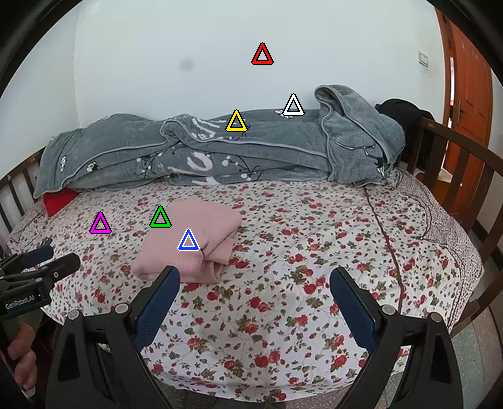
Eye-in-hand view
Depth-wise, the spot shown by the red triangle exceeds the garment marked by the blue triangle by 0.33 m.
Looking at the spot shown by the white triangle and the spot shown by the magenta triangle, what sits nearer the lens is the spot shown by the magenta triangle.
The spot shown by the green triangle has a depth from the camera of 0.42 m.
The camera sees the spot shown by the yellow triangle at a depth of 0.78 m.
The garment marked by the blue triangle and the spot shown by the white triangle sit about 0.82 m from each other.
